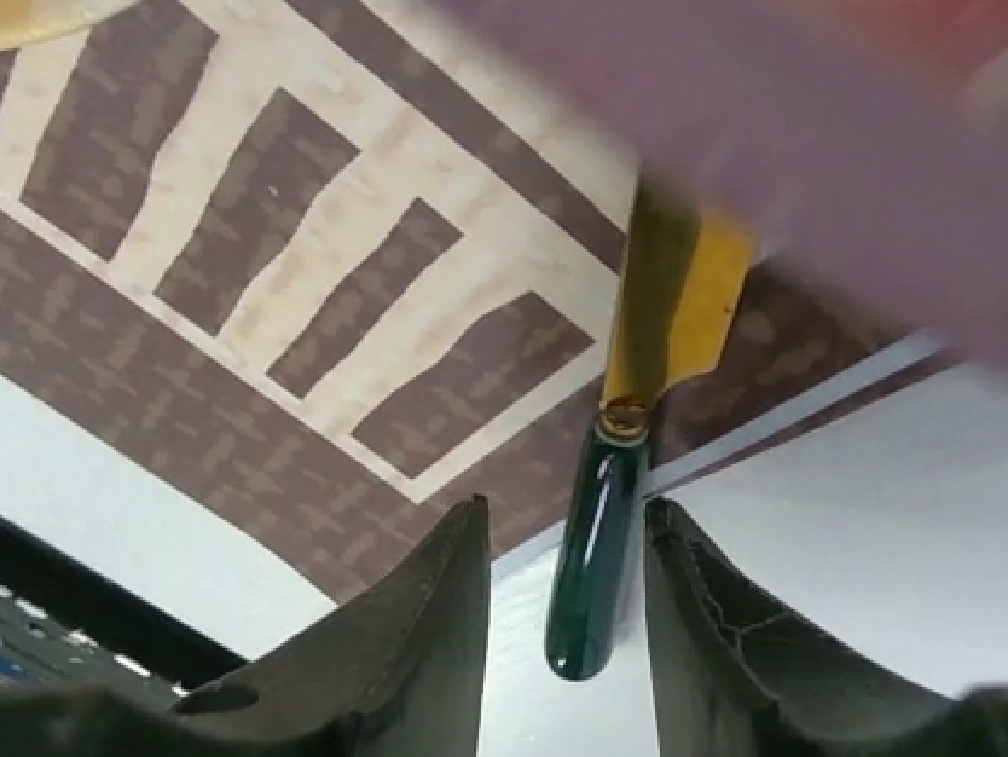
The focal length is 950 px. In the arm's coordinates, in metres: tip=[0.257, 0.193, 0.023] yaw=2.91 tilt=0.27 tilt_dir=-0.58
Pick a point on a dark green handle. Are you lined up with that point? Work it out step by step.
Dark green handle: at (591, 562)
Spot straight below the gripper: (574, 485)
Error right in the image ≈ 0.003 m
Error up in the image ≈ -0.019 m
Image right, in the arm's axes = (cos(yaw), sin(yaw)) = (cos(2.91), sin(2.91)) = (-0.973, 0.230)
Image up, in the arm's axes = (-sin(yaw), cos(yaw)) = (-0.230, -0.973)
Move = error right * image right + error up * image up = 0.003 * (-0.973, 0.230) + (-0.019) * (-0.230, -0.973) = (0.001, 0.019) m
Goal = tip + move = (0.257, 0.193) + (0.001, 0.019) = (0.258, 0.212) m
Distance to move = sqrt(0.001^2 + 0.019^2) = 0.019 m
Lined up (within 0.02 m)? 0.019 < 0.02, so yes
